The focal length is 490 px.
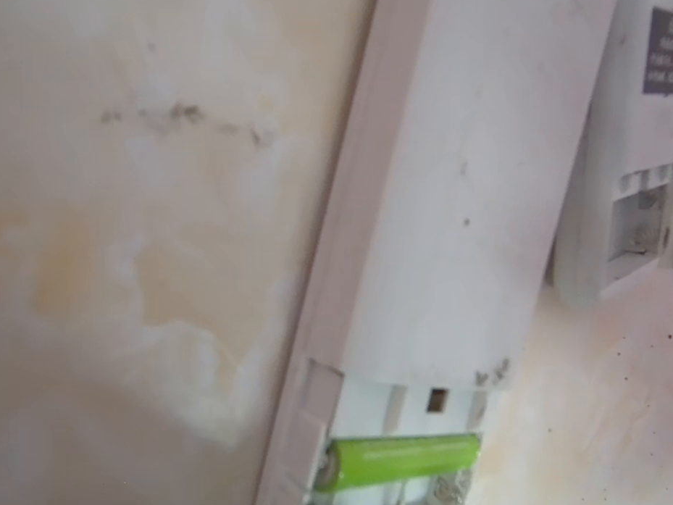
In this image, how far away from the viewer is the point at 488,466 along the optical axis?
0.443 ft

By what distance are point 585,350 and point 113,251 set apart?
15.9 centimetres

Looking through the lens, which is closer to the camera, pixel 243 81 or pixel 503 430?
pixel 243 81

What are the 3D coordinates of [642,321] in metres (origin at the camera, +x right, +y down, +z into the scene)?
(0.129, 0.028, 0.200)

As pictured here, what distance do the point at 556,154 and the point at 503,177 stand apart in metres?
0.02

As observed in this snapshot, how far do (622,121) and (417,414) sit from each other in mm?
82

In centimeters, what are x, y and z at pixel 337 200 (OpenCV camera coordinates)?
(0.0, -0.7, 8.0)

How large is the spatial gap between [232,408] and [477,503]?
0.09 m

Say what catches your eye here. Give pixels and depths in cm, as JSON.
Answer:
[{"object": "green battery", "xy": [403, 462], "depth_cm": 8.6}, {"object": "remote", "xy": [462, 174], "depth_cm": 8.0}]

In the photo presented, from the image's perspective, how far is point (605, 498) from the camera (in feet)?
0.69

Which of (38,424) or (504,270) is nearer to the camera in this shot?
(38,424)

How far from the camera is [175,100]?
0.215ft

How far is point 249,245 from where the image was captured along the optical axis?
7.5 cm

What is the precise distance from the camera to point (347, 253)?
0.08 meters

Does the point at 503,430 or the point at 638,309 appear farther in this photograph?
the point at 638,309

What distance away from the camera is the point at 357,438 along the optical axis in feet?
0.26

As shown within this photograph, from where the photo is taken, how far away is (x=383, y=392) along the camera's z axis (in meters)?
0.08

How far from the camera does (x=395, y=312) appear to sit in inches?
3.01
